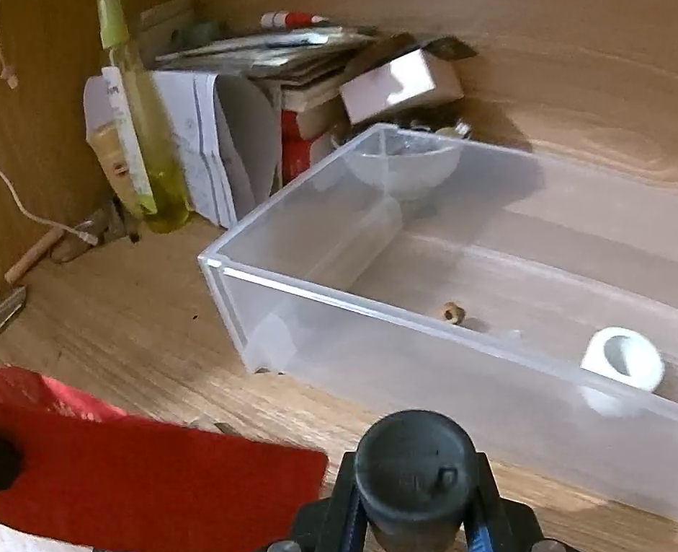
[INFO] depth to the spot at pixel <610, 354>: 18 cm.
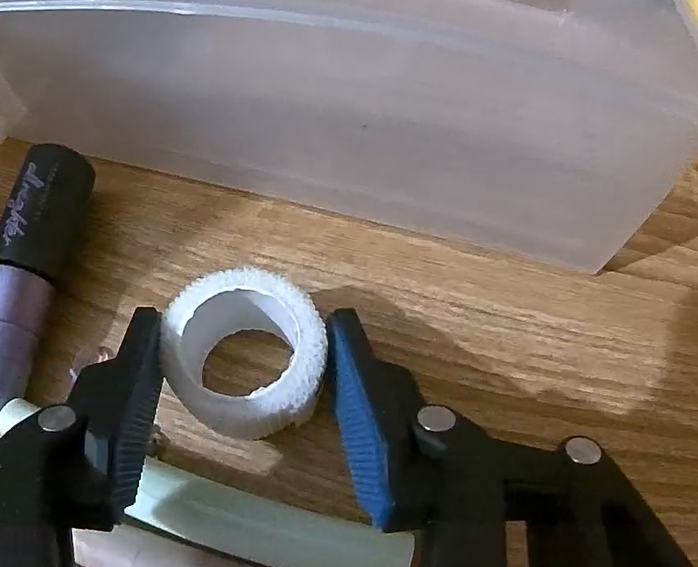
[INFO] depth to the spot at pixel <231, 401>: 11 cm.
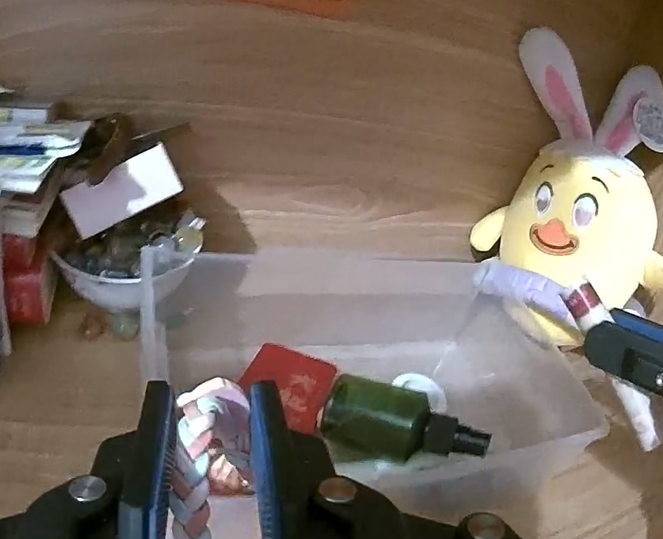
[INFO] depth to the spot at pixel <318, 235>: 44 cm.
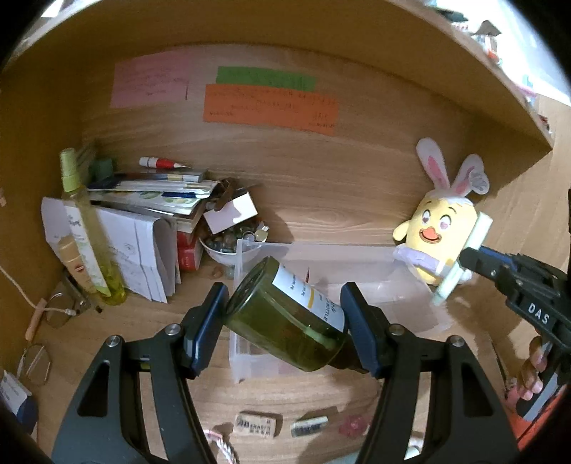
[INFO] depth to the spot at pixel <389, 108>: 30 cm.
